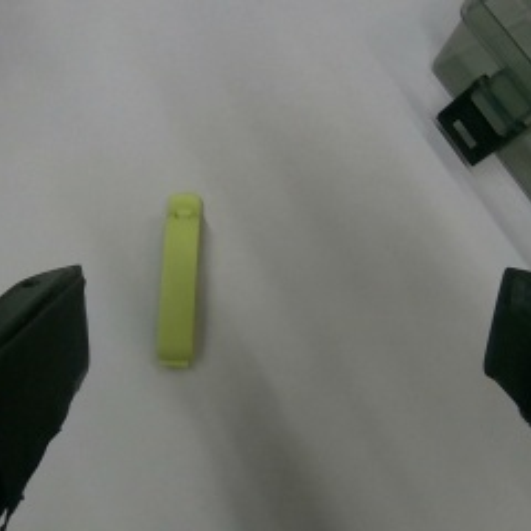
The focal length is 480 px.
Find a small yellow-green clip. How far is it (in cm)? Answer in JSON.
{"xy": [180, 277], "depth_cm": 17.6}
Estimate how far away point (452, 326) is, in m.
0.19
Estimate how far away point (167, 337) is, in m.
0.17
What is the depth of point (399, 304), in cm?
18.9
